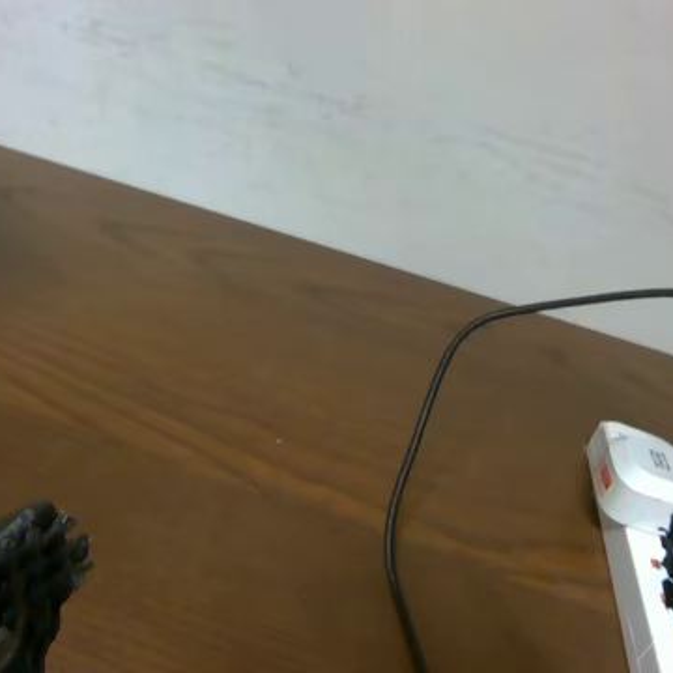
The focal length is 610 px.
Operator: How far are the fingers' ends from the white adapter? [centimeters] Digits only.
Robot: 27.9
